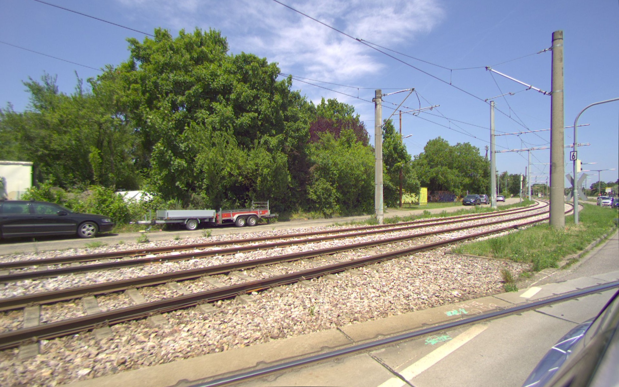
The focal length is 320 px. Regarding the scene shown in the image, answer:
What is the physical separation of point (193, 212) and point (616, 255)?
1473 cm

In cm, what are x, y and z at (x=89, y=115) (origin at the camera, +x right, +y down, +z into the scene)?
(-1127, -372, 1675)

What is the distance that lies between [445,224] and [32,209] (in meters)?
18.7

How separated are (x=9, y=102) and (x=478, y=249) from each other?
81.0 ft

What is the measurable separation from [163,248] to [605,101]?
18661mm

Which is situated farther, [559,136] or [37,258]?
[559,136]

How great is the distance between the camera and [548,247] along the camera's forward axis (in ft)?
25.7

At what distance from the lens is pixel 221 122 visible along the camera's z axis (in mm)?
18730

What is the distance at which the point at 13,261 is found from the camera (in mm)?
7709

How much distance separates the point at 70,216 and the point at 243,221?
23.6 feet

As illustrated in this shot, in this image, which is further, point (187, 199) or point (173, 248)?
point (187, 199)

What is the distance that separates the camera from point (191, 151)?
1811 cm

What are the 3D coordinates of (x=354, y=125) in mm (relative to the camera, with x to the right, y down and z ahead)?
(4950, -6281, 32312)

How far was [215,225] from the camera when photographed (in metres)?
16.0

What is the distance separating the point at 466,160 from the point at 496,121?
35120mm

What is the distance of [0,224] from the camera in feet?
35.2

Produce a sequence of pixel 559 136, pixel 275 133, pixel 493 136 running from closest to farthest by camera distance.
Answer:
pixel 559 136 → pixel 275 133 → pixel 493 136

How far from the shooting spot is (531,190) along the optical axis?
63.8m

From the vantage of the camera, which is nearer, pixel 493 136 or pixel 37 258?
pixel 37 258

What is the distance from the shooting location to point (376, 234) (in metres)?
13.2

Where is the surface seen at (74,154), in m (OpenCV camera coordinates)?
(-12.15, -1.80, 16.82)

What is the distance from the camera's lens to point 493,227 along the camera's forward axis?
51.7ft

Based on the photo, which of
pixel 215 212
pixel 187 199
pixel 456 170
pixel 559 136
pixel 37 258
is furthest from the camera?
pixel 456 170
